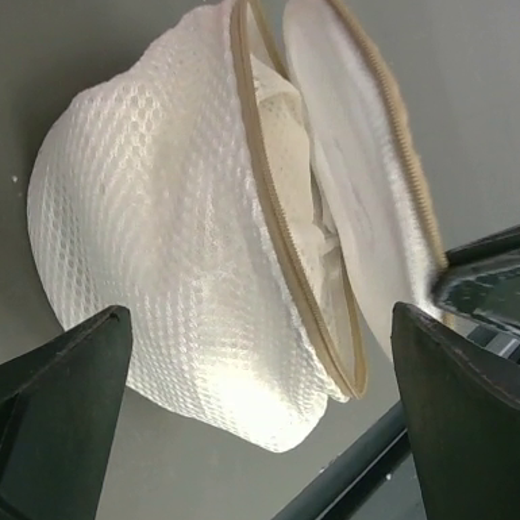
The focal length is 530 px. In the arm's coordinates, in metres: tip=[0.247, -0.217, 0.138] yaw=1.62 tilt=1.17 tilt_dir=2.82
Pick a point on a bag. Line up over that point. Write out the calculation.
Bag: at (226, 193)
Where the gripper would land: (179, 319)
Error right in the image ≈ -0.001 m
Error up in the image ≈ 0.039 m
Image right, in the arm's axes = (cos(yaw), sin(yaw)) = (cos(1.62), sin(1.62)) = (-0.049, 0.999)
Image up, in the arm's axes = (-sin(yaw), cos(yaw)) = (-0.999, -0.049)
Move = error right × image right + error up × image up = -0.001 × (-0.049, 0.999) + 0.039 × (-0.999, -0.049) = (-0.039, -0.003) m
Goal = tip + move = (0.247, -0.217) + (-0.039, -0.003) = (0.208, -0.220) m
Length of the move = √((-0.039)² + (-0.003)²) = 0.039 m
Lined up before moving (within 0.02 m)? 0.039 ≥ 0.02, so no
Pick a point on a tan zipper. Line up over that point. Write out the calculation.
Tan zipper: at (285, 245)
Where the gripper would land: (179, 319)
Error right in the image ≈ 0.008 m
Error up in the image ≈ 0.022 m
Image right, in the arm's axes = (cos(yaw), sin(yaw)) = (cos(1.62), sin(1.62)) = (-0.049, 0.999)
Image up, in the arm's axes = (-sin(yaw), cos(yaw)) = (-0.999, -0.049)
Move = error right × image right + error up × image up = 0.008 × (-0.049, 0.999) + 0.022 × (-0.999, -0.049) = (-0.022, 0.007) m
Goal = tip + move = (0.247, -0.217) + (-0.022, 0.007) = (0.225, -0.210) m
Length of the move = √((-0.022)² + 0.007²) = 0.023 m
Lined up before moving (within 0.02 m)? 0.023 ≥ 0.02, so no
